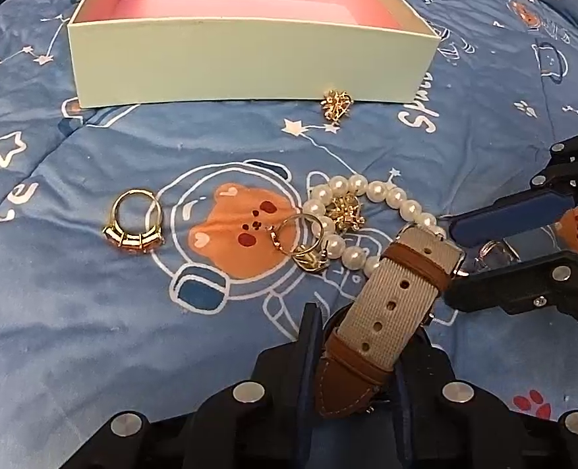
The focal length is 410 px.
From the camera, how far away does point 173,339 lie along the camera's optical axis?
0.414 feet

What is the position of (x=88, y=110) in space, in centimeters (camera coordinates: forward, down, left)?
(18.8, -6.2, 10.8)

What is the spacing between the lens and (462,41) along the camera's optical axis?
0.313 metres

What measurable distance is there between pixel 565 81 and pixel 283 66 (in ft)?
0.995

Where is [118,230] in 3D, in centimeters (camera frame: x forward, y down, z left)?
(14.7, -0.1, 6.6)

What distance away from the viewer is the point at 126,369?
0.380 ft

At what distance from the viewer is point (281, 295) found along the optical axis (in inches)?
5.73

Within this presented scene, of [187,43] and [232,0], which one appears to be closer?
[187,43]

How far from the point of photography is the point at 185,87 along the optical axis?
7.65 inches

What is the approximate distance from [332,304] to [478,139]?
0.510 ft

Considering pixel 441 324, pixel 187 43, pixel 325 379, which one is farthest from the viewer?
pixel 187 43

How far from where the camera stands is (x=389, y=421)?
118 mm

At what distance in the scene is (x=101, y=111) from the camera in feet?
0.619

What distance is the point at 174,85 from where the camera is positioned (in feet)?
0.629

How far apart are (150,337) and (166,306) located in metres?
0.013

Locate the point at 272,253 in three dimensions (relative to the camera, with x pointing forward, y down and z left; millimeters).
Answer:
(156, 7, 6)

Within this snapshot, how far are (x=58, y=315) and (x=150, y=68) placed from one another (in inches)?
4.84

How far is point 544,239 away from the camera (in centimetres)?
18.9

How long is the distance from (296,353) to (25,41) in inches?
10.41

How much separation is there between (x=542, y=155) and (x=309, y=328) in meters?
0.229

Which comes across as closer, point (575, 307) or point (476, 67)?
point (575, 307)

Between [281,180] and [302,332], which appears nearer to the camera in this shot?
[302,332]

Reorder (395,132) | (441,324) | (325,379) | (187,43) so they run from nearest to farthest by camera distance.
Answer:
(325,379)
(441,324)
(187,43)
(395,132)
